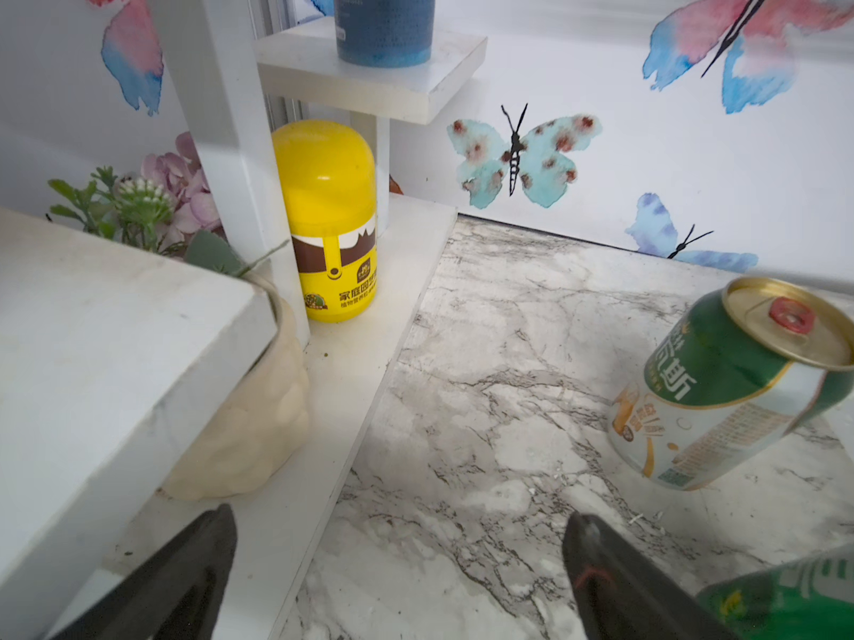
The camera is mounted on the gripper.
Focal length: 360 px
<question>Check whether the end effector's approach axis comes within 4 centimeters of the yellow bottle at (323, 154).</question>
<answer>No</answer>
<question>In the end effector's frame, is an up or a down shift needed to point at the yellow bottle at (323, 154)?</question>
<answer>Up</answer>
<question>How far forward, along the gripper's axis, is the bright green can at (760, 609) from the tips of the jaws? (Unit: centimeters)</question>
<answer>About 1.7 centimeters</answer>
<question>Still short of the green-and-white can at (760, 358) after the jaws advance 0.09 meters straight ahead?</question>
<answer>No</answer>
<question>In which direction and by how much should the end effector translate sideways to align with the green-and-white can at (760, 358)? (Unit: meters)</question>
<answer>Right by 0.154 meters</answer>
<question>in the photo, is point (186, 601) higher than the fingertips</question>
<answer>No</answer>
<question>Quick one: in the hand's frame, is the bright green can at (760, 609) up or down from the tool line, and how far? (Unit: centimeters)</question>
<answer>Down by 7.0 centimeters</answer>
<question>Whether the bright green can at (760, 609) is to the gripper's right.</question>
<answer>Yes</answer>
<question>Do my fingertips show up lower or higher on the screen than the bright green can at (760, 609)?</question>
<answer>Higher</answer>
